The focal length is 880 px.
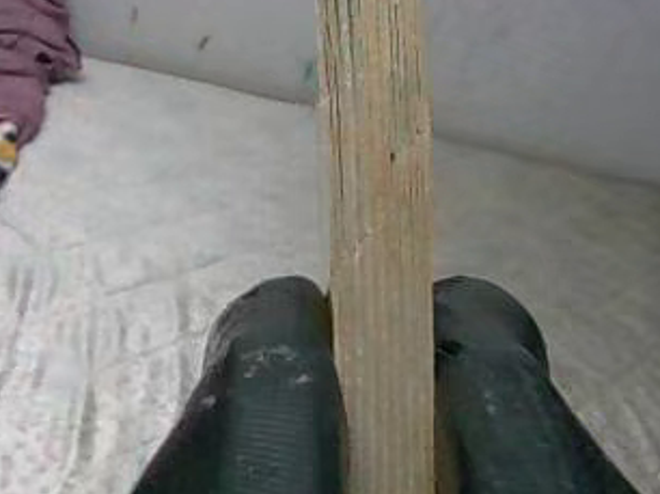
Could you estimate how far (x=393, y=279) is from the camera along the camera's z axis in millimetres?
74

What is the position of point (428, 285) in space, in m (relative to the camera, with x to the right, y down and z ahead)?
(0.008, 0.003, 0.075)

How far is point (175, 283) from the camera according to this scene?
2.908ft

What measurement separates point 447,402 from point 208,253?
89.9 cm

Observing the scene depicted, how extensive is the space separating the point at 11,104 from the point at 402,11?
1114 mm

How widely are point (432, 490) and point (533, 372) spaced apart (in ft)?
0.046

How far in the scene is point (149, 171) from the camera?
1.109m

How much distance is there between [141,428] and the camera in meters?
0.683

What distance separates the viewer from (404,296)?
0.243ft

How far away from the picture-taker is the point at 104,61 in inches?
56.59

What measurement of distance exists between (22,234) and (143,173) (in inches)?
9.23

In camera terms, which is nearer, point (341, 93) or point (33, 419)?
point (341, 93)

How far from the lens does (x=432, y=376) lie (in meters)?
0.073

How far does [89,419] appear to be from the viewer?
678mm

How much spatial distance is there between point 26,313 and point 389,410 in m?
0.757

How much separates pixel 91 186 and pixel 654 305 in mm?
747

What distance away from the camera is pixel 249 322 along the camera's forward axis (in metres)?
0.080

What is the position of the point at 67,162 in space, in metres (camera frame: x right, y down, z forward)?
(-0.321, -0.103, 1.067)

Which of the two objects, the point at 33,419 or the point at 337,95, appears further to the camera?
the point at 33,419

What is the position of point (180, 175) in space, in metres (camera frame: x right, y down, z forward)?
(-0.192, -0.091, 1.121)
